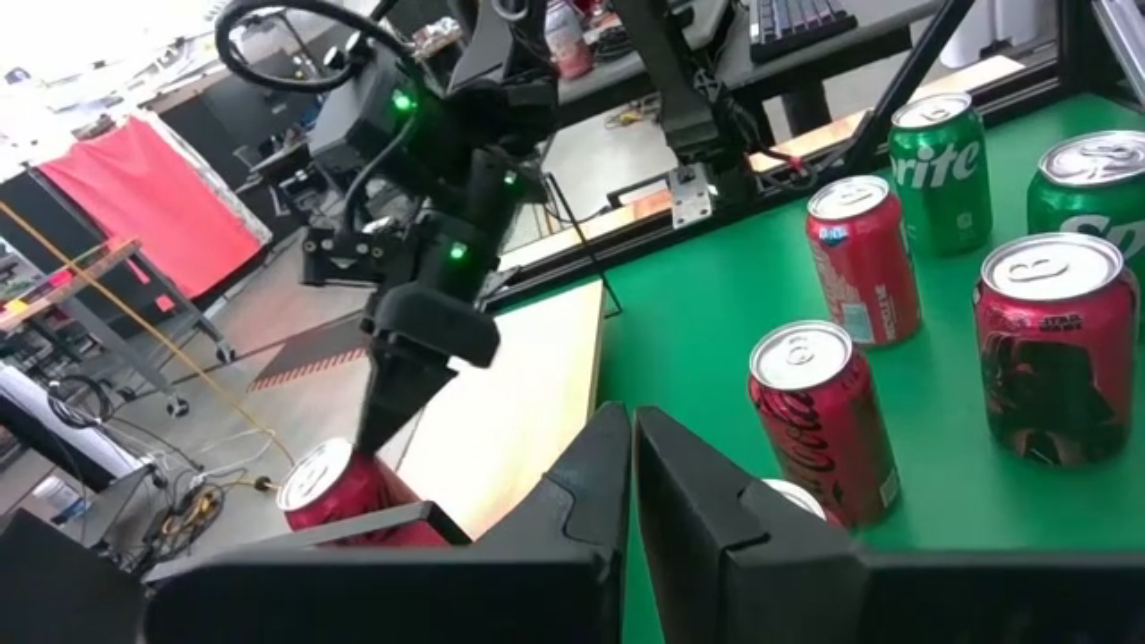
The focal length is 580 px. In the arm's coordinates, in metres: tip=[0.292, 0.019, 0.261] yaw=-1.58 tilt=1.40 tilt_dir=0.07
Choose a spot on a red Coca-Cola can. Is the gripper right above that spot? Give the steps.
Red Coca-Cola can: pixel (340, 485)
Going straight down, the gripper lands: below the picture
Error right in the picture ≈ -0.215 m
Error up in the picture ≈ 0.161 m
Picture right, in the arm's axes = (cos(yaw), sin(yaw)) = (cos(-1.58), sin(-1.58)) = (-0.009, -1.000)
Picture up, in the arm's axes = (-sin(yaw), cos(yaw)) = (1.000, -0.009)
Move = error right × picture right + error up × picture up = -0.215 × (-0.009, -1.000) + 0.161 × (1.000, -0.009) = (0.163, 0.214) m
Target = tip + move = (0.292, 0.019) + (0.163, 0.214) = (0.455, 0.233) m
Length of the move = √(0.163² + 0.214²) = 0.269 m
Lined up (within 0.02 m)? 0.269 ≥ 0.02, so no
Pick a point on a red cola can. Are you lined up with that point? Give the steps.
Red cola can: pixel (1056, 292)
Going straight down, the gripper lands: below the picture
Error right in the picture ≈ 0.172 m
Error up in the picture ≈ 0.158 m
Picture right, in the arm's axes = (cos(yaw), sin(yaw)) = (cos(-1.58), sin(-1.58)) = (-0.009, -1.000)
Picture up, in the arm's axes = (-sin(yaw), cos(yaw)) = (1.000, -0.009)
Move = error right × picture right + error up × picture up = 0.172 × (-0.009, -1.000) + 0.158 × (1.000, -0.009) = (0.156, -0.173) m
Target = tip + move = (0.292, 0.019) + (0.156, -0.173) = (0.448, -0.154) m
Length of the move = √(0.156² + (-0.173)²) = 0.233 m
Lined up (within 0.02 m)? 0.233 ≥ 0.02, so no
